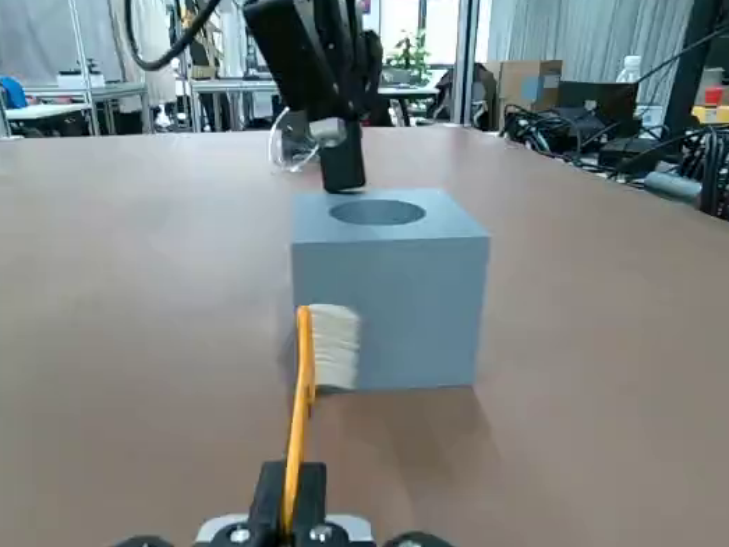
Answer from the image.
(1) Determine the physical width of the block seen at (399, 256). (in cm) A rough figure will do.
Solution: ~9 cm
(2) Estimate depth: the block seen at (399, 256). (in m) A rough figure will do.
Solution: ~0.24 m
